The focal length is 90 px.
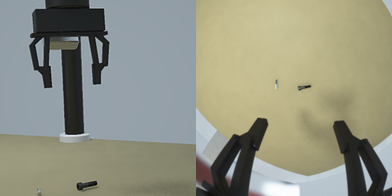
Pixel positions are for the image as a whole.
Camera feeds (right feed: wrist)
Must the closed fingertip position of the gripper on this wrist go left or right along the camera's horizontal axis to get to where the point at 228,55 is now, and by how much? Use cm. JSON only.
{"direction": "left", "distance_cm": 21.1}

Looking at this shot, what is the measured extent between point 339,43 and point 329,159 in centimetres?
59.9

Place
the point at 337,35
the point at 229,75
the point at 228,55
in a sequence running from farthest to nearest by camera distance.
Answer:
the point at 229,75 → the point at 228,55 → the point at 337,35

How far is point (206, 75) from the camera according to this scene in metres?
0.24

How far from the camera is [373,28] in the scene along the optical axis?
143 mm

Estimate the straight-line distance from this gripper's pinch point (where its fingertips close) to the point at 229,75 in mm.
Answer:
282

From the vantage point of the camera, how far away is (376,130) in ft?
1.10

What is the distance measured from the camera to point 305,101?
10.70 inches

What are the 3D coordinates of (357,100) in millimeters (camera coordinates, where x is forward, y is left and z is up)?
(259, -212, -8)

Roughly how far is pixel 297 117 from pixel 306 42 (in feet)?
0.74

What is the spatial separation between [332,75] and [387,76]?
23.5 cm

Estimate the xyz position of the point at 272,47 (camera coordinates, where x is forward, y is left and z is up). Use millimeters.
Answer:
(206, 56, 127)

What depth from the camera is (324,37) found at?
0.609 feet

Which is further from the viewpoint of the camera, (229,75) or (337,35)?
(229,75)

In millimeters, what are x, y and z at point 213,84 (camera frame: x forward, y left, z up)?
(262, 319, 52)

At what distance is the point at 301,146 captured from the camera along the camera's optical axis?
0.39 metres

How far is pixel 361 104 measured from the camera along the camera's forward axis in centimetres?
26.4

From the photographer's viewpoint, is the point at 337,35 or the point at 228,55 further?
the point at 228,55

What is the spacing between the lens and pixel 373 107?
268mm

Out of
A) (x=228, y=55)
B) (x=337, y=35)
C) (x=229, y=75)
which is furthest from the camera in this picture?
(x=229, y=75)

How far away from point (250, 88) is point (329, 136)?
0.35m

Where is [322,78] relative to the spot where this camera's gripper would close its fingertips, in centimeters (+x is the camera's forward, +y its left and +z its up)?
(14.4, -6.8, 7.8)

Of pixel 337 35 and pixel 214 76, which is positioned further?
pixel 214 76

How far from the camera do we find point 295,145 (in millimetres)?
381

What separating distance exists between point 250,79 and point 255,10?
0.21m

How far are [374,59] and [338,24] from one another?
0.16m
